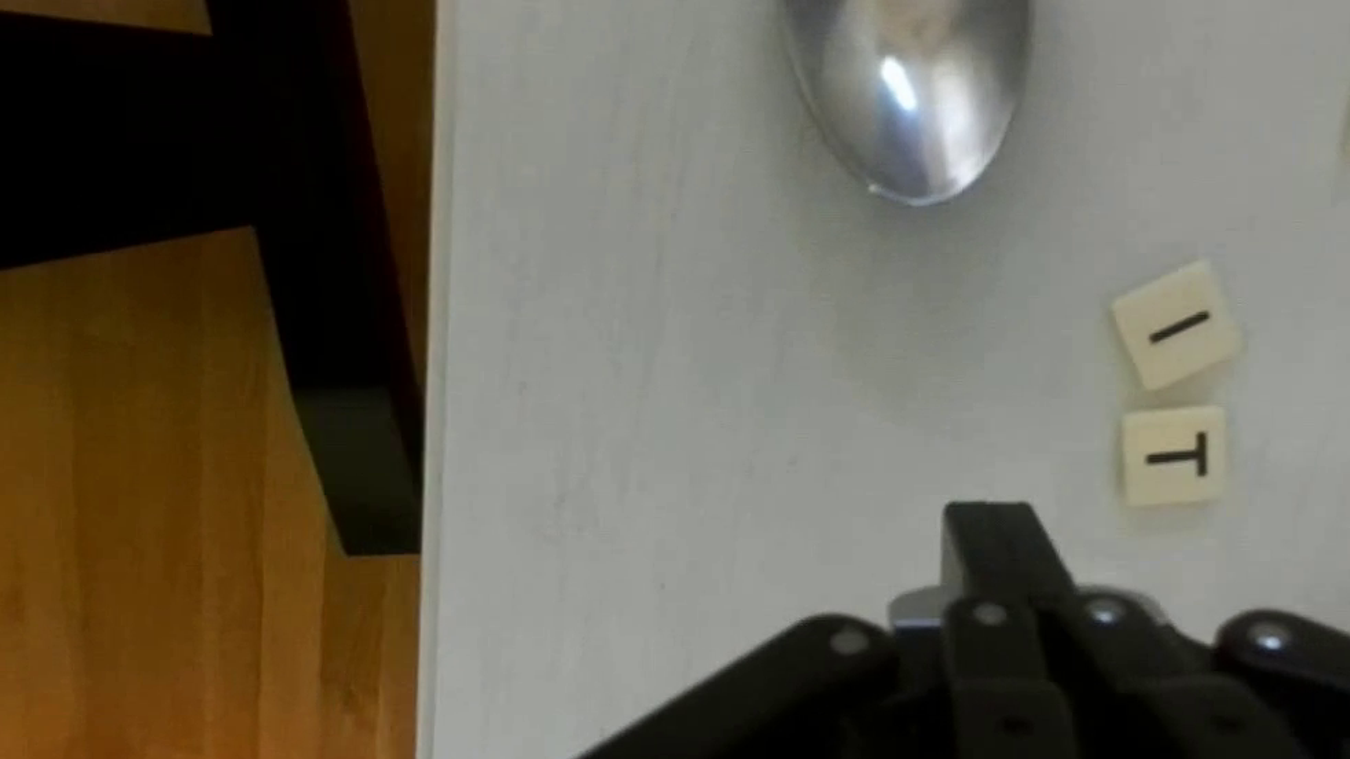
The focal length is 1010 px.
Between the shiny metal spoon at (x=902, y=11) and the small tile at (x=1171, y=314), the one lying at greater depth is the small tile.
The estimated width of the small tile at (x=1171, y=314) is 19 mm.
